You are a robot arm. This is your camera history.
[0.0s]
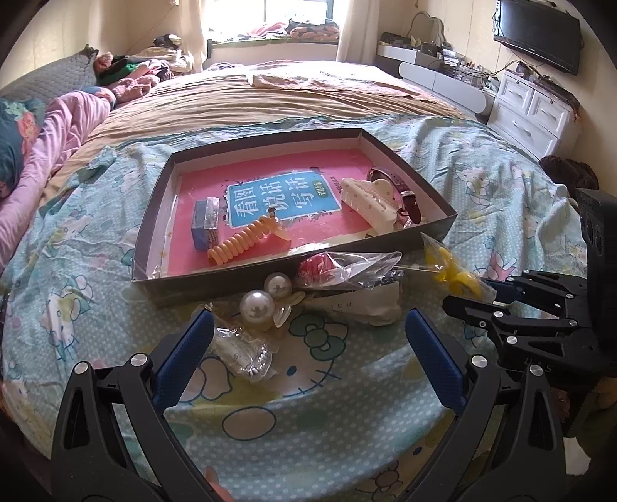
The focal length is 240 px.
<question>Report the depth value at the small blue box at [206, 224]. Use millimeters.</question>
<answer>Approx. 195 mm.</answer>
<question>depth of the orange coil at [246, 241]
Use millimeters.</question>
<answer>Approx. 208 mm.</answer>
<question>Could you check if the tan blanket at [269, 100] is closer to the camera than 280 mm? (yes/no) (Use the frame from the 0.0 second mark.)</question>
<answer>No.</answer>
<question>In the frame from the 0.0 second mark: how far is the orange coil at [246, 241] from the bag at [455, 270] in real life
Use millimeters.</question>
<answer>Approx. 181 mm.</answer>
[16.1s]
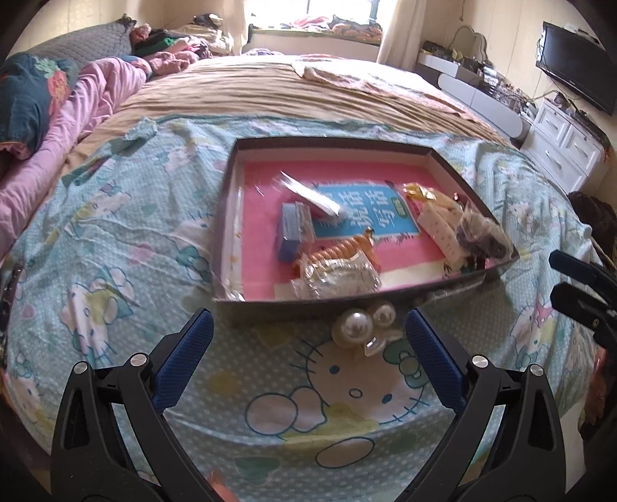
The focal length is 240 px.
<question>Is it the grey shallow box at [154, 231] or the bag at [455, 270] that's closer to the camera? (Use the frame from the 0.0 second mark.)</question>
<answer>The bag.</answer>
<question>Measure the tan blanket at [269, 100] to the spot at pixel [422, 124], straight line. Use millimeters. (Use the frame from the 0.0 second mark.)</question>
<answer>Approx. 414 mm.</answer>
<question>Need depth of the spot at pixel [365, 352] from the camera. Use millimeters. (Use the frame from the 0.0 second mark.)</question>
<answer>Approx. 158 mm.</answer>
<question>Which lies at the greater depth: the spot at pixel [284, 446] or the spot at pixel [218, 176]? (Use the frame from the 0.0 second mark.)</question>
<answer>The spot at pixel [218, 176].</answer>
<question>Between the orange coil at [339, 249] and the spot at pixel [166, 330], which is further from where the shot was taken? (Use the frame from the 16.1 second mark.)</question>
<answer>The orange coil at [339, 249].</answer>
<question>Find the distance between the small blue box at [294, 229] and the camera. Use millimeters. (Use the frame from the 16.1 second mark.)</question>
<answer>Approx. 186 mm.</answer>
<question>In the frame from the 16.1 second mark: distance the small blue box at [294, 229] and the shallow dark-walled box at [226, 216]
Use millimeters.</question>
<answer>Approx. 69 mm.</answer>
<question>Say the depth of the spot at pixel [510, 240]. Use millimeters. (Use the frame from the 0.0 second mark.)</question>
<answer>Approx. 236 mm.</answer>
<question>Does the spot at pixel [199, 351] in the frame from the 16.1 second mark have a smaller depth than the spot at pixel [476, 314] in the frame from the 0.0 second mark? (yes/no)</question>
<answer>Yes.</answer>
